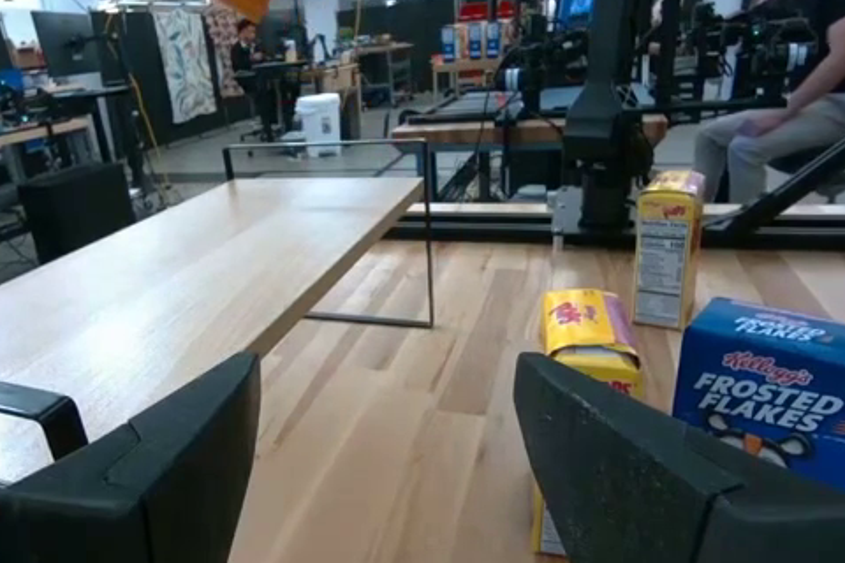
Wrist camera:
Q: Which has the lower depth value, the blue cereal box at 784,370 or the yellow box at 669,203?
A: The blue cereal box.
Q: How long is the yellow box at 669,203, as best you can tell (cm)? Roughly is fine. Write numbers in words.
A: Fourteen centimetres.
